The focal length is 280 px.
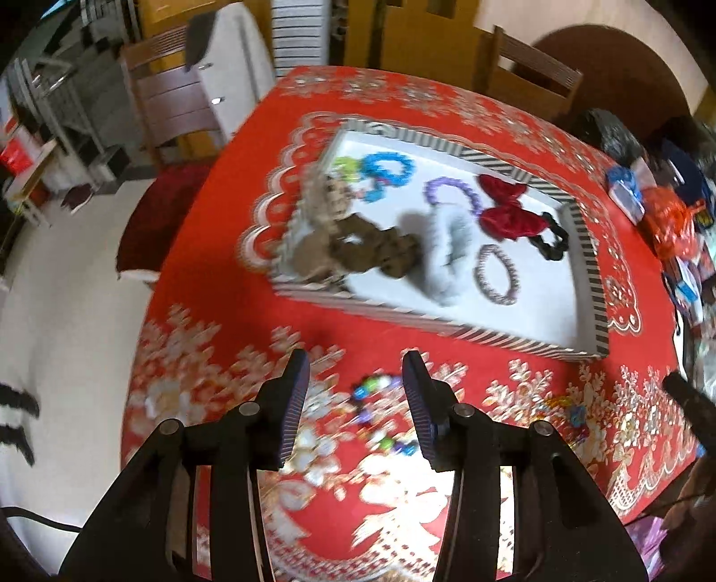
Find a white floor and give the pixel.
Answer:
[54, 291]

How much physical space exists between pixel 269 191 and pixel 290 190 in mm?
23

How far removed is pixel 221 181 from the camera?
0.276 meters

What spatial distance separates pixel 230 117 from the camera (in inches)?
24.94

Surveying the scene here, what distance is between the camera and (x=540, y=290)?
0.810ft

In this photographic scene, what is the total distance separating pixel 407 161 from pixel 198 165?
75.4 centimetres

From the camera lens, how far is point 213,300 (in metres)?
0.217

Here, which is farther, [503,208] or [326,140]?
[326,140]

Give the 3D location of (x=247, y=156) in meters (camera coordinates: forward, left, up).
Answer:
(0.295, 0.133, 0.169)

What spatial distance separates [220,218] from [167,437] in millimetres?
242

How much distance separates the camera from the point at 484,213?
26.4cm

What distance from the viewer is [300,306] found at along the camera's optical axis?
0.221 m

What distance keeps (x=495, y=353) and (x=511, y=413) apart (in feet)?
0.188

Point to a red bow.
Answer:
[504, 206]

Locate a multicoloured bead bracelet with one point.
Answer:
(381, 417)

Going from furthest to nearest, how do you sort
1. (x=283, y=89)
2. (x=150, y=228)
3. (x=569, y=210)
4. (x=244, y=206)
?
(x=150, y=228) → (x=283, y=89) → (x=569, y=210) → (x=244, y=206)

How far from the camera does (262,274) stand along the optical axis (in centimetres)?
23.1

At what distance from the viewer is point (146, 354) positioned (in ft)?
0.623

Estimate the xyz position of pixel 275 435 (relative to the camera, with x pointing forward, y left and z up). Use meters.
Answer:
(0.071, 0.023, -0.042)

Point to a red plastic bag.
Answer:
(671, 224)

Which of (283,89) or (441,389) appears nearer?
(441,389)
